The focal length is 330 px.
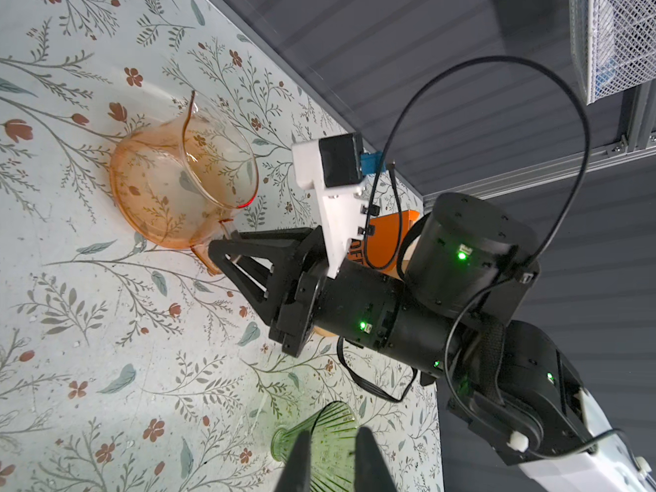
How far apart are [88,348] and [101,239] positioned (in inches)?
3.11

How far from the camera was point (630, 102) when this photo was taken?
0.58 m

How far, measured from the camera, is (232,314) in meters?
0.35

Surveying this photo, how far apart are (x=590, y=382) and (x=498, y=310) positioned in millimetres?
647

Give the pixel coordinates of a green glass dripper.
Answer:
(331, 490)

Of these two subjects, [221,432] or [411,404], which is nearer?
[221,432]

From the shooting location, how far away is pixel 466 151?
0.75 m

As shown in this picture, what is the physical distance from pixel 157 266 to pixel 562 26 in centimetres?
59.0

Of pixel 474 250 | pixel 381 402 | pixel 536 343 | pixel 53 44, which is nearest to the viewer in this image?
pixel 474 250

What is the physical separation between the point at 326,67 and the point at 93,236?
0.43m

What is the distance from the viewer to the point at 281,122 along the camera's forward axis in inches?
18.69

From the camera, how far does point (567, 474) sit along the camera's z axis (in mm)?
219

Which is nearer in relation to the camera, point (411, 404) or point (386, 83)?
point (386, 83)

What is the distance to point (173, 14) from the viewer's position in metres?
0.36

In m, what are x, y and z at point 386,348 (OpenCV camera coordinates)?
(0.043, 0.071, 0.243)

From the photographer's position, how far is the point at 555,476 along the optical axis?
224 millimetres

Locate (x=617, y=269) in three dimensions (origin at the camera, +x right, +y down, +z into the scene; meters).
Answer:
(0.588, 0.046, 0.664)

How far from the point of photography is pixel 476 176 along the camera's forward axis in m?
0.85
